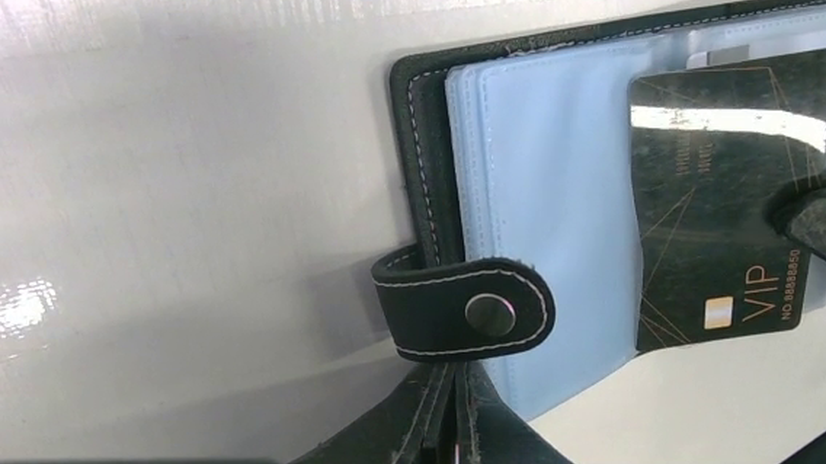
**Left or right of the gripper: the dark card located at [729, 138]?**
It's right for the dark card located at [729, 138].

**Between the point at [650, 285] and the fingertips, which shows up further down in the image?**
In the image, the fingertips appear further down.

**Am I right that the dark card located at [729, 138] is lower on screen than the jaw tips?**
No.

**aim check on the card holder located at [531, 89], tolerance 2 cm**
no

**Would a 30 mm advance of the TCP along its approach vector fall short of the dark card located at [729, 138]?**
yes

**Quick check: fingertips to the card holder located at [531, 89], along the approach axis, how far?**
That'd be 3.3 cm.

